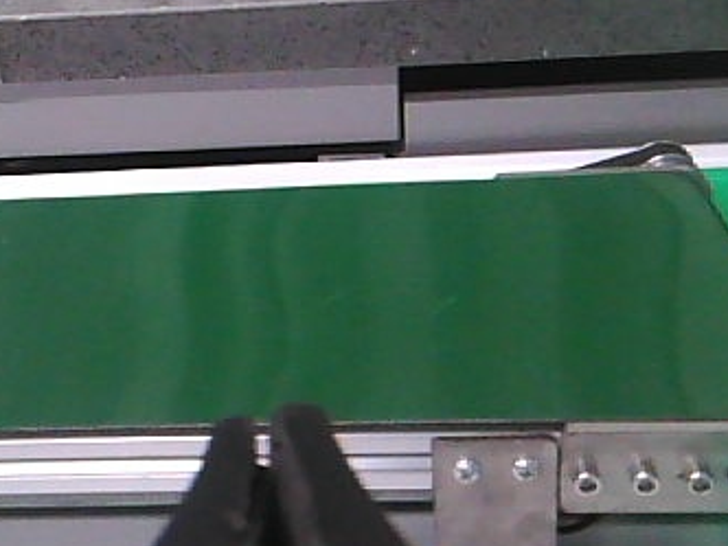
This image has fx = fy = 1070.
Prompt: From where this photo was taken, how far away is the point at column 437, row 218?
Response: Around 37.0cm.

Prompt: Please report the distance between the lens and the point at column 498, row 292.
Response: Roughly 32.9cm.

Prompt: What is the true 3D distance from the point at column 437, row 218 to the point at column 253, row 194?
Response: ~6.9cm

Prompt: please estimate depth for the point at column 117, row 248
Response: Somewhere near 36.2cm.

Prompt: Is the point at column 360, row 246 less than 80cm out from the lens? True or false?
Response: True.

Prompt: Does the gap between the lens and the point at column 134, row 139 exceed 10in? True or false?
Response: True.

